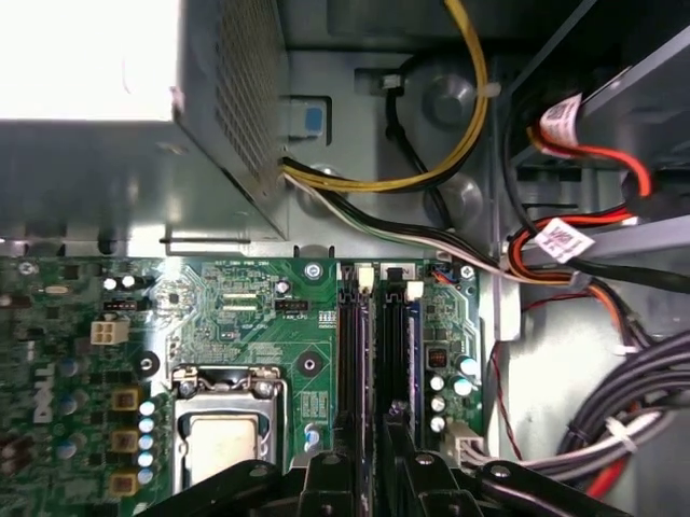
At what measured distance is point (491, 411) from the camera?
0.209 meters

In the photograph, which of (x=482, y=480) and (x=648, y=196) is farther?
(x=648, y=196)

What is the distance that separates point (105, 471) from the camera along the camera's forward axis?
0.192 m

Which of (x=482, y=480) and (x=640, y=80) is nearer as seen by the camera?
(x=482, y=480)

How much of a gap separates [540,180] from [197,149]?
18.8cm

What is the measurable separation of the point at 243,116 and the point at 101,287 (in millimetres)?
135

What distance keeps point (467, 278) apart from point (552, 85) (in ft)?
0.291

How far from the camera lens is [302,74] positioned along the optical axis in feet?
0.718

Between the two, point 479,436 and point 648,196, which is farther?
point 479,436

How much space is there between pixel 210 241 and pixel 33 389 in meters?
0.105

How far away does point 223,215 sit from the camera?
140mm

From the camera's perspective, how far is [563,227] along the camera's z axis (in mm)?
128

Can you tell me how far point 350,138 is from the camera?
0.714 feet

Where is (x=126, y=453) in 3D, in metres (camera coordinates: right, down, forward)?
(-0.099, 0.087, 0.192)

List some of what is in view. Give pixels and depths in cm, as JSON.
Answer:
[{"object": "long black sockets", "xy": [395, 355], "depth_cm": 19.0}, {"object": "ram", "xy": [369, 367], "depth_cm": 19.1}, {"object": "CPU socket", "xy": [221, 443], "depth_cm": 18.9}, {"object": "motherboard", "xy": [237, 312], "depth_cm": 20.0}]

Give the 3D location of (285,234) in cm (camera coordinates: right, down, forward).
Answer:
(-2.8, -1.3, 19.8)

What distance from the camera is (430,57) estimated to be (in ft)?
0.721

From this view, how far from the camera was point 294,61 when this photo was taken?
0.219m
